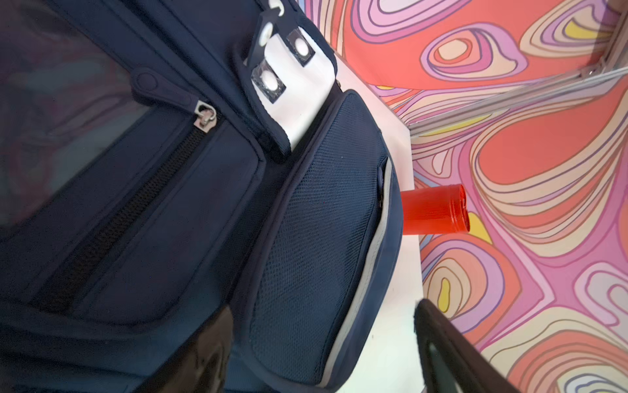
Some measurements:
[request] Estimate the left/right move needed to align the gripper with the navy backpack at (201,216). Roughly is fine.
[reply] 0.06m left
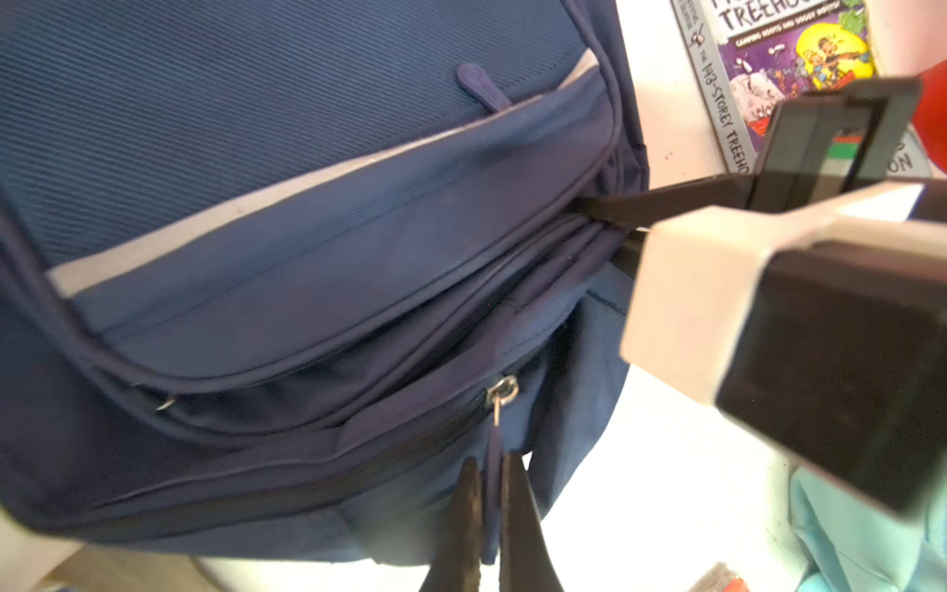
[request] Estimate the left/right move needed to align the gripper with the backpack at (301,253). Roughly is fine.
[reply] 0.06m left
